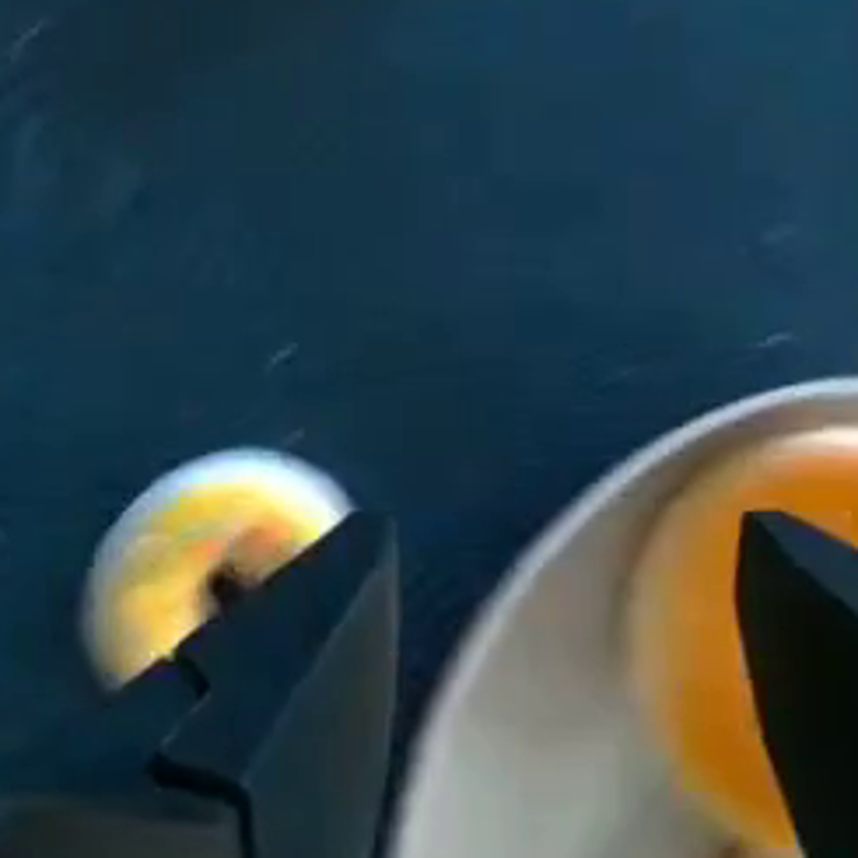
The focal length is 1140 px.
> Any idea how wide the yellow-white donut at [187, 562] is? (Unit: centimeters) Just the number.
2.1
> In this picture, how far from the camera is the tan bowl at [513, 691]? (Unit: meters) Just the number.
0.214
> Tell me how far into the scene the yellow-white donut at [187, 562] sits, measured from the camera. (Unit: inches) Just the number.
7.7
